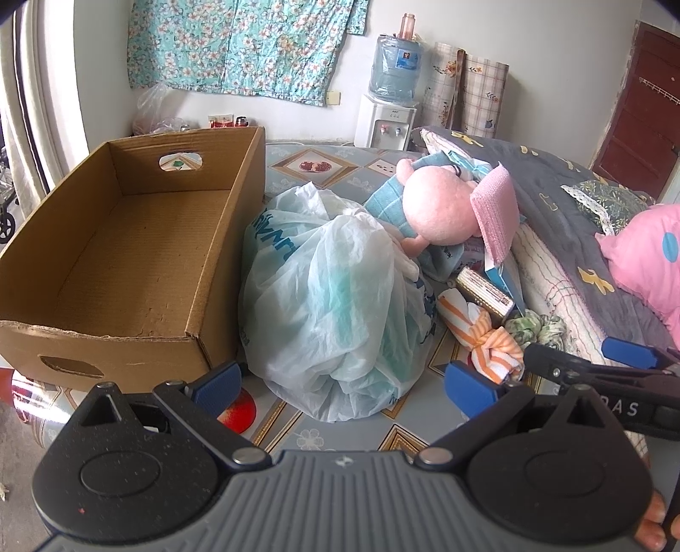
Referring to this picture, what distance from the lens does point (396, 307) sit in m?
0.261

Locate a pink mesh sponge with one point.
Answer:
(494, 212)

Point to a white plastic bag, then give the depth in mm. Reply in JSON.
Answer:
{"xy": [327, 305], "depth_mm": 232}

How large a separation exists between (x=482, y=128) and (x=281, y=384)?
195.0 centimetres

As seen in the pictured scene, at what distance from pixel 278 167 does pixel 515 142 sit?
2071 mm

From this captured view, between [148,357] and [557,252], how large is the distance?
1.716ft

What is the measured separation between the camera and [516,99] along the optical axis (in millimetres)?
1627

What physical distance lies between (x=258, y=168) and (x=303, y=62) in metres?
1.505

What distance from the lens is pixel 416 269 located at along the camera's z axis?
0.284 meters

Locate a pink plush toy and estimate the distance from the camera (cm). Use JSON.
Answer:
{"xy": [437, 208], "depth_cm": 32.0}

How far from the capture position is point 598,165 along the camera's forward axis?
6.341 feet

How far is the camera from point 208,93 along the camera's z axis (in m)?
1.443

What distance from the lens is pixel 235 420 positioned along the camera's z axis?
0.809ft

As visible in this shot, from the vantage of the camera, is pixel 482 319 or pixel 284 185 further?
pixel 284 185

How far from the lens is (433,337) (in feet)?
1.093

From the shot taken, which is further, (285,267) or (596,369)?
(285,267)

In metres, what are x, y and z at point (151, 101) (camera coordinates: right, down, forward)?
(-1.097, -1.077, 1.331)

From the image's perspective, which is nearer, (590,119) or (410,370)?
(410,370)

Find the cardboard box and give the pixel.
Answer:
(127,335)

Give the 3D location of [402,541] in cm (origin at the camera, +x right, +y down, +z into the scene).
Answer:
(0.9, 4.0, 3.8)

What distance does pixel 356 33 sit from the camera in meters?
1.330

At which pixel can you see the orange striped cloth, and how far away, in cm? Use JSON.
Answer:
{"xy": [489, 339], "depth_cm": 29.5}
